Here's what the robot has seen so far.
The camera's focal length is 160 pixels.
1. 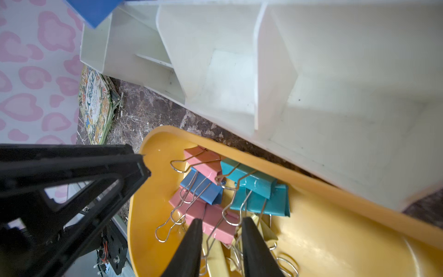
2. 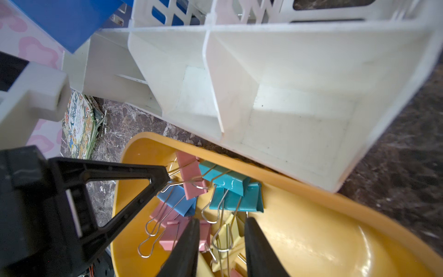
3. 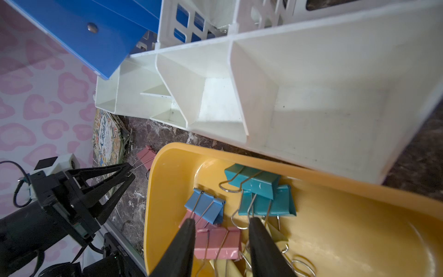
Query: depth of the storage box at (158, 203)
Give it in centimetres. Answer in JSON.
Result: {"answer_cm": 18.7}
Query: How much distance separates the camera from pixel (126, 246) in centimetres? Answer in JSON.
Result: {"answer_cm": 35.6}
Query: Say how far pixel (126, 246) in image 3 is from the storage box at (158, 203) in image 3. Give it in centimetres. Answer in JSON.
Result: {"answer_cm": 27.0}
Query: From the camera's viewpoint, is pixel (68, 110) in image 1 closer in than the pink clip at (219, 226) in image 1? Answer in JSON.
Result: {"answer": false}
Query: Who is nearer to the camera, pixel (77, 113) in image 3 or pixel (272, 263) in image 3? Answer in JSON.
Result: {"answer": "pixel (272, 263) in image 3"}
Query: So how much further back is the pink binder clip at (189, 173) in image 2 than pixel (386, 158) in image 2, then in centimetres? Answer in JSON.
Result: {"answer_cm": 5.8}
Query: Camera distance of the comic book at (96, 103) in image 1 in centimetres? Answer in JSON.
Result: {"answer_cm": 38.9}
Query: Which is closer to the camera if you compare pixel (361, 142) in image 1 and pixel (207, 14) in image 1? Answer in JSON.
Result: {"answer": "pixel (207, 14) in image 1"}
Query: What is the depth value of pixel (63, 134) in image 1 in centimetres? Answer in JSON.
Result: {"answer_cm": 50.3}
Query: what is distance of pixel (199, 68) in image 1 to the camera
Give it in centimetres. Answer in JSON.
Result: {"answer_cm": 15.1}
